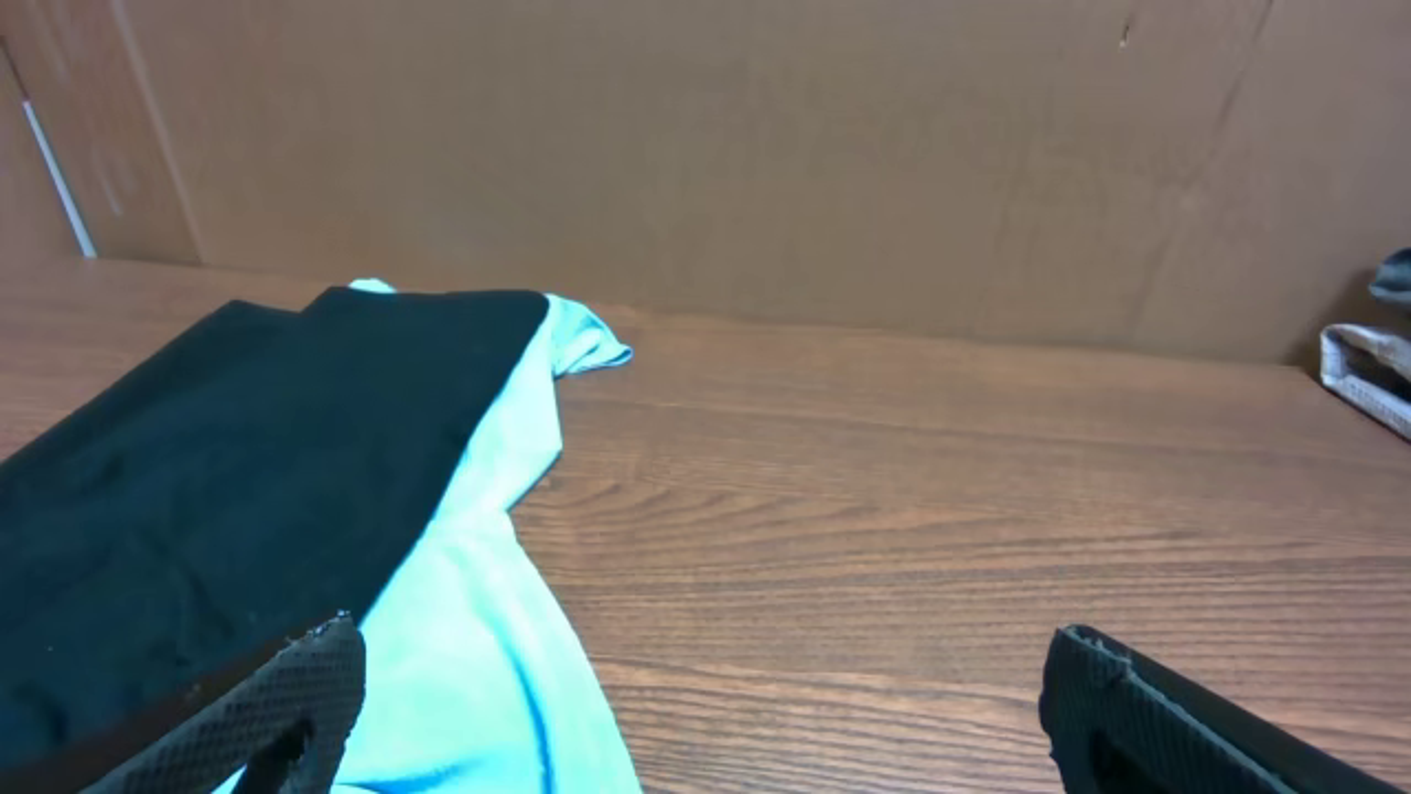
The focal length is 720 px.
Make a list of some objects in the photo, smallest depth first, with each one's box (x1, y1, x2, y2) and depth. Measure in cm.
1. light blue cloth: [333, 296, 639, 794], 27.9 cm
2. black cloth: [0, 289, 547, 768], 34.3 cm

